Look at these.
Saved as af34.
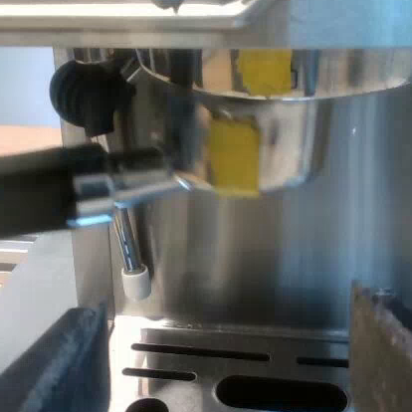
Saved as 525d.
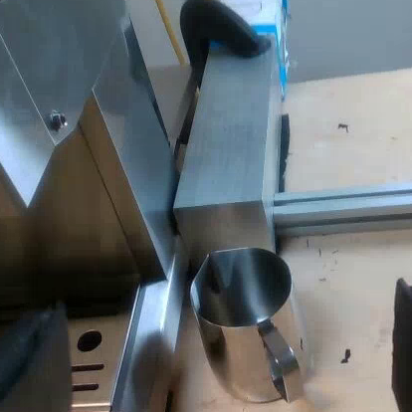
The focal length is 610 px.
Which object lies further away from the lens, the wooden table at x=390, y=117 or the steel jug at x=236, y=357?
the wooden table
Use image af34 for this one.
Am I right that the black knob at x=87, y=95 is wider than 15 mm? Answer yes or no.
yes
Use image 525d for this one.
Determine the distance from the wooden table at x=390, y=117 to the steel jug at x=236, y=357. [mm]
357 mm
